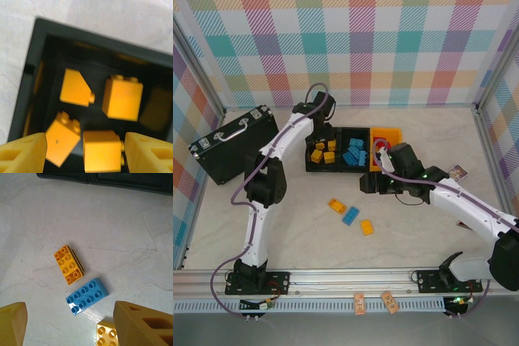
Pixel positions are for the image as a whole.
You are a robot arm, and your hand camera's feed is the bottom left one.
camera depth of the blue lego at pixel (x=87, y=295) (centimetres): 23.9
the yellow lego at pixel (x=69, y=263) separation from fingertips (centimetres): 16.5
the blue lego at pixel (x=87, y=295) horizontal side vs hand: right
